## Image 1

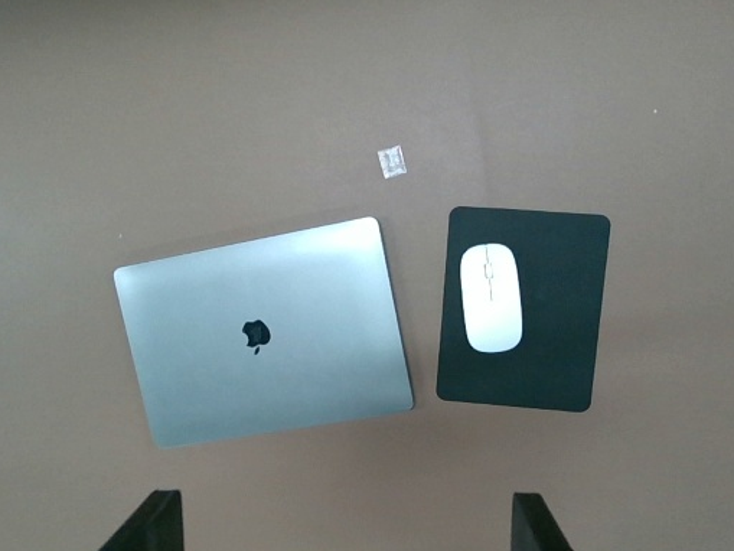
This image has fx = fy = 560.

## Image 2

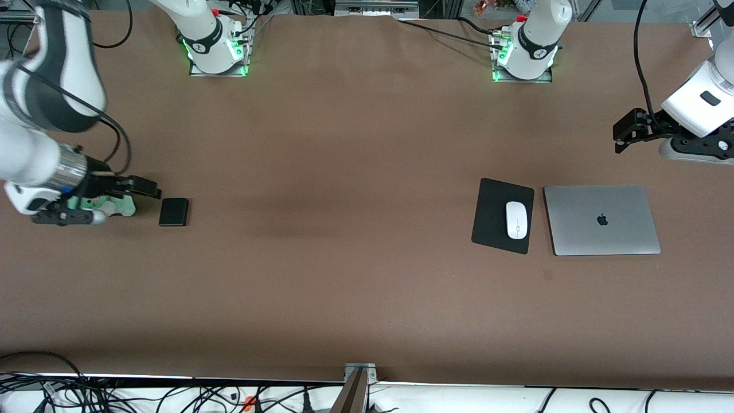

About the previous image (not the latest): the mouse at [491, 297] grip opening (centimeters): 5.9
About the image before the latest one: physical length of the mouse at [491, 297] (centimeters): 11.5
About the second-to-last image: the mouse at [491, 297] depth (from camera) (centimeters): 57.3
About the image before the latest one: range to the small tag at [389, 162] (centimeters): 57.8
